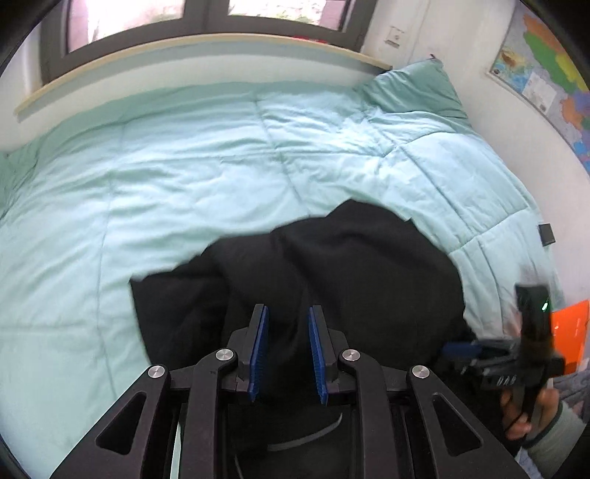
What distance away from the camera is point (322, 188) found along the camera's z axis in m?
0.456

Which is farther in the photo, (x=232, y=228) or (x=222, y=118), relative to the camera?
(x=222, y=118)

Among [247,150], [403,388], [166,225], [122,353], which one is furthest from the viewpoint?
[247,150]

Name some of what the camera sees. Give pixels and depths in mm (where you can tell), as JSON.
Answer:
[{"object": "bed", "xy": [184, 165], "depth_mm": 407}, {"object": "jacket", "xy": [332, 279]}]

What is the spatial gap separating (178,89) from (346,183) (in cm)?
58.6

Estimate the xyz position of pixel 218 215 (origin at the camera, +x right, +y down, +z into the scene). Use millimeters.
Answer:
(-128, -59, 370)

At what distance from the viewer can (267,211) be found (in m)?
0.398

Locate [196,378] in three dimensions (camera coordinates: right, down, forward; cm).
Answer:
(-3.3, 4.3, 6.3)

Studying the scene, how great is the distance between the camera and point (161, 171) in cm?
38.8

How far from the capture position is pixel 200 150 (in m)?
0.438

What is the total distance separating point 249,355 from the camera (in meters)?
0.078

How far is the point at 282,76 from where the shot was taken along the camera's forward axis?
0.603 m

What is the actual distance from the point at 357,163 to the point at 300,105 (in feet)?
0.897

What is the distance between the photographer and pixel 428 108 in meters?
0.555

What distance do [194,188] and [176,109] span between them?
1.072 feet

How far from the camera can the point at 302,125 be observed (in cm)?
54.3

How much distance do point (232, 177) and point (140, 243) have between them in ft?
0.710
